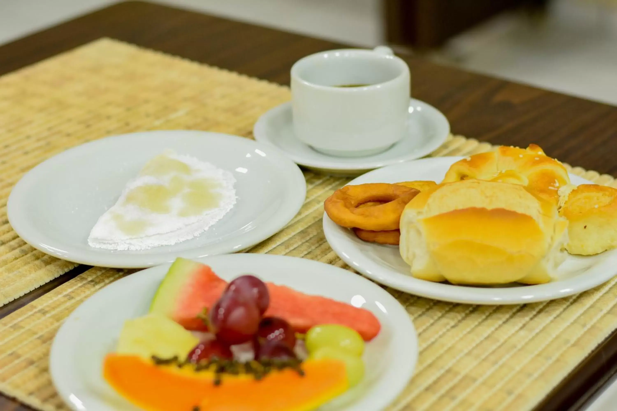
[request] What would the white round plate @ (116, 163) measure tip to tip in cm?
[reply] 19.9
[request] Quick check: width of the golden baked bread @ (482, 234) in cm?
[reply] 9.3
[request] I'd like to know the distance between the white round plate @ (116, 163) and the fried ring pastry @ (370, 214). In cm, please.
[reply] 21.5
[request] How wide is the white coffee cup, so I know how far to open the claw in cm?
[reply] 8.2
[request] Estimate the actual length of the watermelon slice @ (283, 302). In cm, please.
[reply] 12.1
